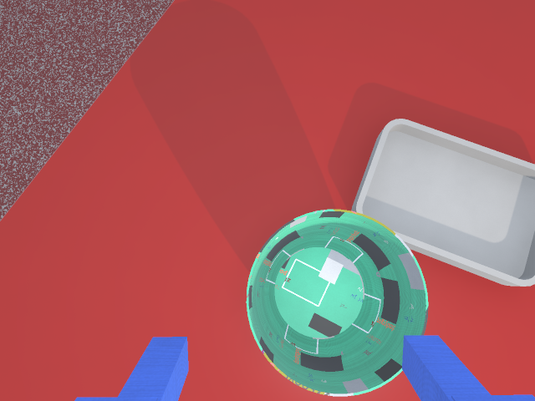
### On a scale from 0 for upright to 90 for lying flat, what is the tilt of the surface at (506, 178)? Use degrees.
90°

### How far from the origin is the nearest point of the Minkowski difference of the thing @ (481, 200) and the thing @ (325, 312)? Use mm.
19 millimeters

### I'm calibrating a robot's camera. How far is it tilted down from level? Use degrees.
78°

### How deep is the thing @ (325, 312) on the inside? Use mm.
87 millimeters

